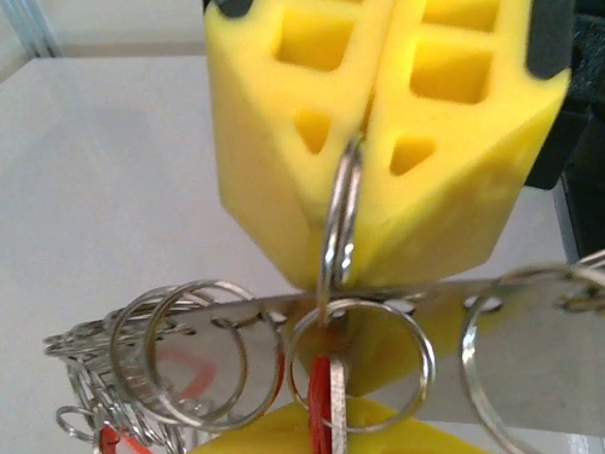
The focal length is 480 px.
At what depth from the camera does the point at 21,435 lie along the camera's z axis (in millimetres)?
292

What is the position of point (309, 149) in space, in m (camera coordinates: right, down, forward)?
(0.001, -0.010, 0.063)

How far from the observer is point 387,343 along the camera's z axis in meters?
0.065

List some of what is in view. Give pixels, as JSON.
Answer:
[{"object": "flat metal strip", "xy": [569, 365]}, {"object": "silver split ring", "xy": [426, 360]}, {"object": "upright split ring", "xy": [339, 218]}]

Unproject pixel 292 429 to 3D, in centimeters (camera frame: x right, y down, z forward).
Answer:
(-0.2, 3.3, 7.6)

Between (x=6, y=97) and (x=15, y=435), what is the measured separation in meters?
0.521

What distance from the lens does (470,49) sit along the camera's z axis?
2.52 inches

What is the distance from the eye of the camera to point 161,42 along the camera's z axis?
76.0 centimetres

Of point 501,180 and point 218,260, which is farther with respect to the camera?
point 218,260

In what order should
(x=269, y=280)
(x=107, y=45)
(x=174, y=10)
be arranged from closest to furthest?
(x=269, y=280) < (x=174, y=10) < (x=107, y=45)

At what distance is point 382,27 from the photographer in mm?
67

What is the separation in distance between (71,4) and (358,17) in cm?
83.1

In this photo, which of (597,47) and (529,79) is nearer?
(529,79)

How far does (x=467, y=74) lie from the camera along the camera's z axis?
0.066m

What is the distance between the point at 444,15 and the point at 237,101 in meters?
0.034

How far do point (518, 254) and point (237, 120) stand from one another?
32.8 centimetres

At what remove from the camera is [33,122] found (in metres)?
0.594

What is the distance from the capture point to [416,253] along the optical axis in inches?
2.55
